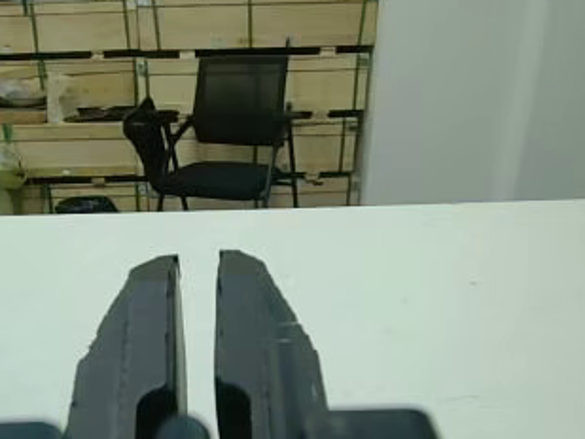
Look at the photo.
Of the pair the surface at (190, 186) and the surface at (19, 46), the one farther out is the surface at (19, 46).
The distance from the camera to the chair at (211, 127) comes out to 2.53 metres.
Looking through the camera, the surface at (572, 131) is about 2.58 metres away.
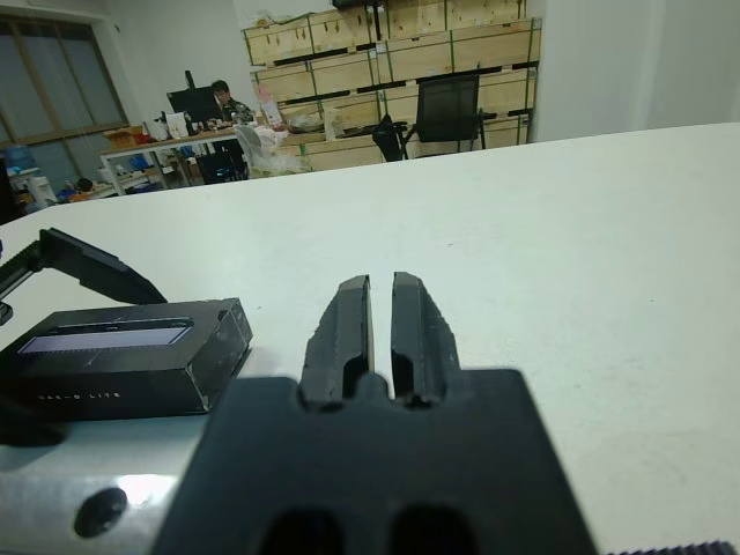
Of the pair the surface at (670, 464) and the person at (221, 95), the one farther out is the person at (221, 95).
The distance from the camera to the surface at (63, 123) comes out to 3.69 metres.
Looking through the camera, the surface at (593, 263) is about 0.23 metres away.
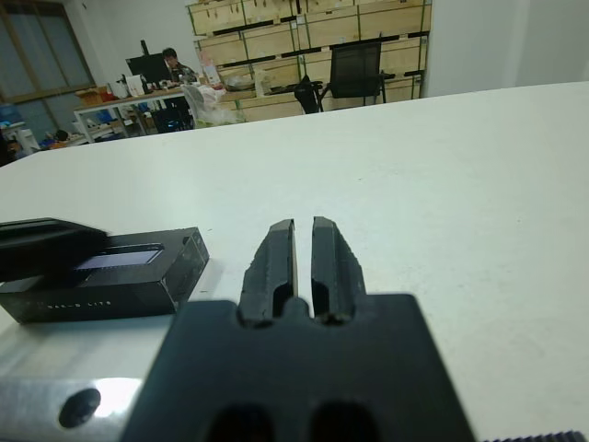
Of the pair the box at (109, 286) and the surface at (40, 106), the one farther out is the surface at (40, 106).
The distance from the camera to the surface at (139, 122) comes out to 3.87 metres.
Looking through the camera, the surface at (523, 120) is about 0.38 metres away.
